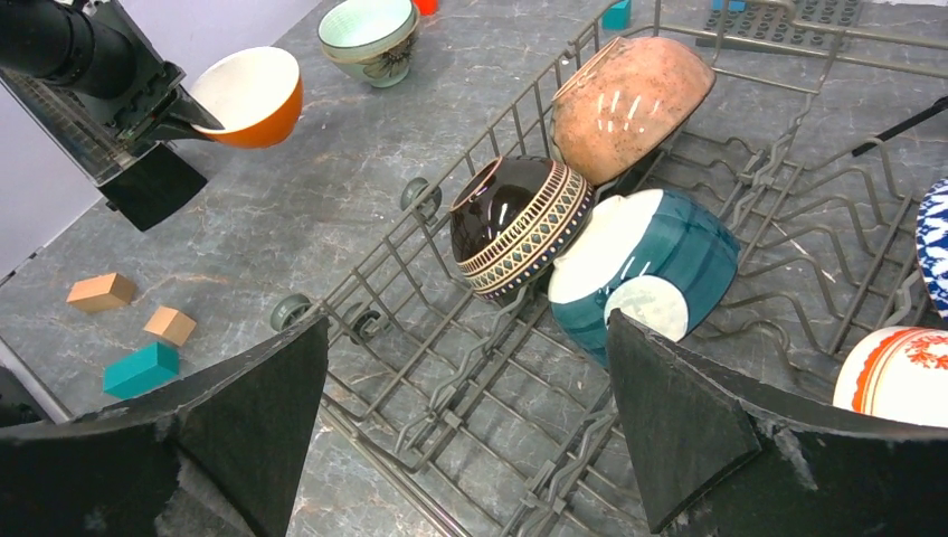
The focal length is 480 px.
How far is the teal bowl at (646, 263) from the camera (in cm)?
25.9
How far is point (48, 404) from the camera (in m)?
0.432
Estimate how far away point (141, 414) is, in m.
0.074
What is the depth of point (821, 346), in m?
0.303
